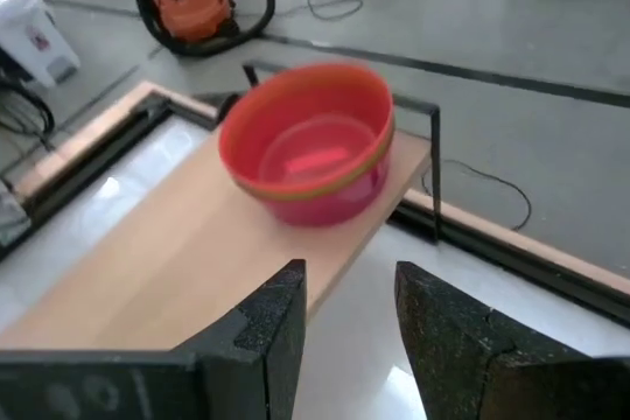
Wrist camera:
* **required lateral move for the red bowl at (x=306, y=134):** left
* **wrist frame vert delta from the gripper's centerline to the red bowl:** 9 millimetres up
* **axial distance tip to the red bowl:** 212 millimetres
